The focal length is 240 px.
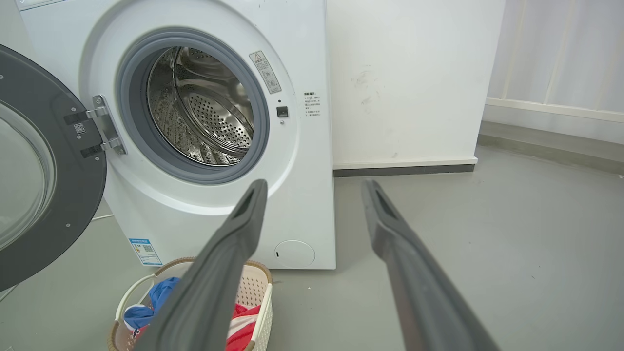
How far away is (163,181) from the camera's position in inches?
24.05

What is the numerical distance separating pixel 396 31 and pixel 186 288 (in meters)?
1.082

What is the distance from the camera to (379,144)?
1127 millimetres

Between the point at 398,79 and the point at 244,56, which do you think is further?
the point at 398,79

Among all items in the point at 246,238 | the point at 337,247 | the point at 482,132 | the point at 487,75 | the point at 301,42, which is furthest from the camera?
the point at 482,132

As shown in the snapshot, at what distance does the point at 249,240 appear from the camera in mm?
88

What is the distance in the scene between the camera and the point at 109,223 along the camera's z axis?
1048 millimetres

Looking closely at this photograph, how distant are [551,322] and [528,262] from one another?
0.189 m

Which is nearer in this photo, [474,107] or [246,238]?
[246,238]

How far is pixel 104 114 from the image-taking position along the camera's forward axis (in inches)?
21.06

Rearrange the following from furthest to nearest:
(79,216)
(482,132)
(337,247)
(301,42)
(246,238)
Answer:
1. (482,132)
2. (337,247)
3. (79,216)
4. (301,42)
5. (246,238)

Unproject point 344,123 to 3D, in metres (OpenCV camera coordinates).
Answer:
(0.160, -0.223, 1.099)

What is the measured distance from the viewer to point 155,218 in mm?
647

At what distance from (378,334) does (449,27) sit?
3.424 feet

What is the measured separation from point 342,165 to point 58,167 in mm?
989

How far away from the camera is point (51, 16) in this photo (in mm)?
433

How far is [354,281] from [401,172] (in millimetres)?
666

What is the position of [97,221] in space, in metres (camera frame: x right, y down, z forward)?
(-0.950, 0.221, 1.056)

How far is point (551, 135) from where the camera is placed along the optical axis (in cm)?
129.7

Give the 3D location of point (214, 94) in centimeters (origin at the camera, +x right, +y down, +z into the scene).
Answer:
(-34.1, -28.0, 86.7)

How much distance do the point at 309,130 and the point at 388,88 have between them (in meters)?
0.668

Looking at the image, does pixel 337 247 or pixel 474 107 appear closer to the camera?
pixel 337 247

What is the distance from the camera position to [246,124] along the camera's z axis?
897mm
